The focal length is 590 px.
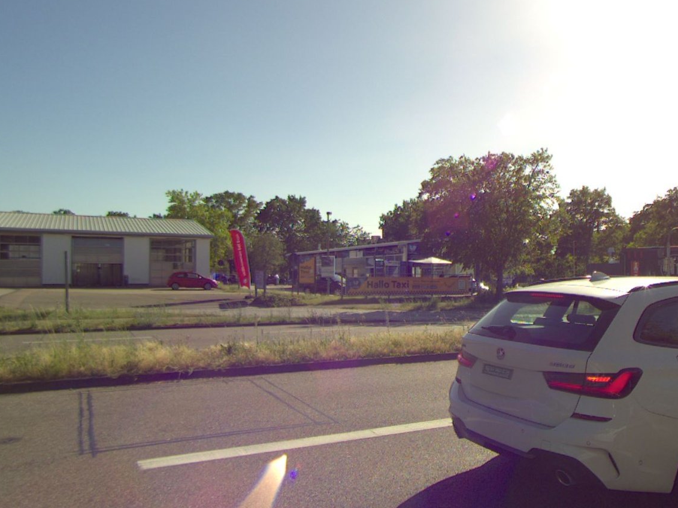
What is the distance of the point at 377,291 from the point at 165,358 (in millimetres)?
26890

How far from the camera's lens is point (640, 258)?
239 ft

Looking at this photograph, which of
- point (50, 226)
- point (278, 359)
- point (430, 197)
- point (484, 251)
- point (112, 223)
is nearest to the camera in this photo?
point (278, 359)

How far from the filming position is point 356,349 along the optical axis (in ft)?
31.4

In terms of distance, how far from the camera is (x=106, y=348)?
28.4 ft

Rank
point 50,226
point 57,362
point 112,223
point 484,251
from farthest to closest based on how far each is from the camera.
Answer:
point 112,223 > point 50,226 > point 484,251 > point 57,362

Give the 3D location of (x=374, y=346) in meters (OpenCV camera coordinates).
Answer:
(0.61, 1.47, 9.69)

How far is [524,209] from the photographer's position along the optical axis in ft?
109

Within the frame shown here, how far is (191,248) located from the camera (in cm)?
5702

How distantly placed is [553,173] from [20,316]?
24.9 m

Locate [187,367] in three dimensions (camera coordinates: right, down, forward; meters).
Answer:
(-2.04, 1.49, 8.39)

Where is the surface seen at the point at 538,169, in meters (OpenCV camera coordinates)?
(10.61, -4.37, 30.38)

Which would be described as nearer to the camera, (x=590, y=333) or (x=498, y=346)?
(x=590, y=333)

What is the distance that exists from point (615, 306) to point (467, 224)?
26478mm

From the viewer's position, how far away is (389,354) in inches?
377

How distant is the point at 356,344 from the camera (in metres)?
9.69

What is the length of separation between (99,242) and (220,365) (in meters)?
49.4

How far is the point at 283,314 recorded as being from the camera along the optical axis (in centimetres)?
2216

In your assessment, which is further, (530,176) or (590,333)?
(530,176)

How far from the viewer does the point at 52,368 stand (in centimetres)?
790

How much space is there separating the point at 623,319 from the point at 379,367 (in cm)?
571

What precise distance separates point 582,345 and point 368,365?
5.95 m

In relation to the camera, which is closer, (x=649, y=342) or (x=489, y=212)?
(x=649, y=342)
